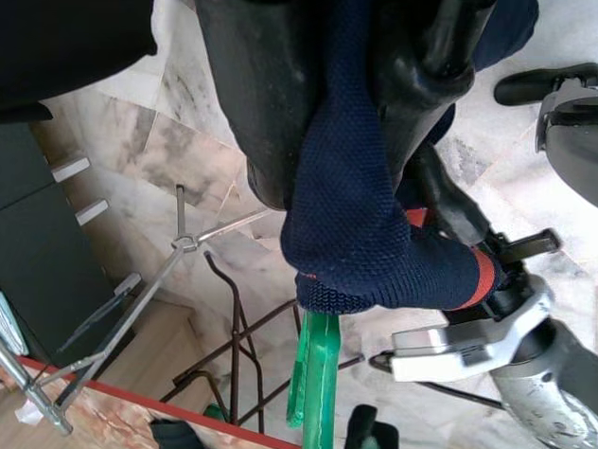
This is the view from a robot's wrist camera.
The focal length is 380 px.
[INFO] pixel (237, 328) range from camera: 1.188 m
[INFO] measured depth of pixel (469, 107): 0.891 m
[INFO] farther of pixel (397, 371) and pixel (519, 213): pixel (519, 213)
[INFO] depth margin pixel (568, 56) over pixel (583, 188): 0.426 m
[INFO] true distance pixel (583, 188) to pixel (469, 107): 0.615 m
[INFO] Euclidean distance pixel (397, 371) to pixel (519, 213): 0.910 m
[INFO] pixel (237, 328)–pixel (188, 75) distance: 0.768 m
